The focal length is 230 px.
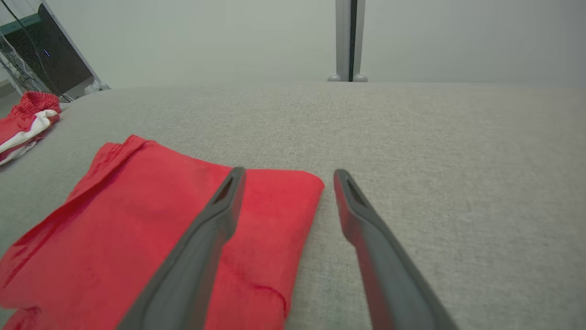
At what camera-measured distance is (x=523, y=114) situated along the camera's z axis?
0.24m

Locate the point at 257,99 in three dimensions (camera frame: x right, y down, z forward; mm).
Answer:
(-51, -94, 335)

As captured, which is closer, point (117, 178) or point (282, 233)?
point (282, 233)

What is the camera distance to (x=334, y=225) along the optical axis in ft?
0.56

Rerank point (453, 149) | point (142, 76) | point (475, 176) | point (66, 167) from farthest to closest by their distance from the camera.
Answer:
point (142, 76) → point (66, 167) → point (453, 149) → point (475, 176)

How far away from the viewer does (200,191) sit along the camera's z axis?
0.17 metres

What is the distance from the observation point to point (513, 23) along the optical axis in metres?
0.43

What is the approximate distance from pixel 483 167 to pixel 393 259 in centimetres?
18.5

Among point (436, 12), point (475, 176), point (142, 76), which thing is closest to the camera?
point (475, 176)

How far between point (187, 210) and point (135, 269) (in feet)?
0.16

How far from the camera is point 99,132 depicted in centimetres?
33.2

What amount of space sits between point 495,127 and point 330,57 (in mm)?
451

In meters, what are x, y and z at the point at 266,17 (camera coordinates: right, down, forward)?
(-0.065, -0.368, 0.564)

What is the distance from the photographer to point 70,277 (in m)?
0.14

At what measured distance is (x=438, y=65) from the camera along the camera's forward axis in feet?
1.73

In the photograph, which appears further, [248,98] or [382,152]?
[248,98]

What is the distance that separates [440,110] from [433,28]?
1.161 ft

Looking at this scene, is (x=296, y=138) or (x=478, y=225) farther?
(x=296, y=138)

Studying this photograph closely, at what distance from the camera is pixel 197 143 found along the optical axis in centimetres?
26.7

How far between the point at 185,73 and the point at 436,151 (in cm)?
80.3

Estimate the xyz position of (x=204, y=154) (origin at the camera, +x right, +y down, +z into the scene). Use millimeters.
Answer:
(-97, -8, 250)

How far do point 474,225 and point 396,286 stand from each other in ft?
0.46

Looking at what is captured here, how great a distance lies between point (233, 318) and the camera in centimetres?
11.7
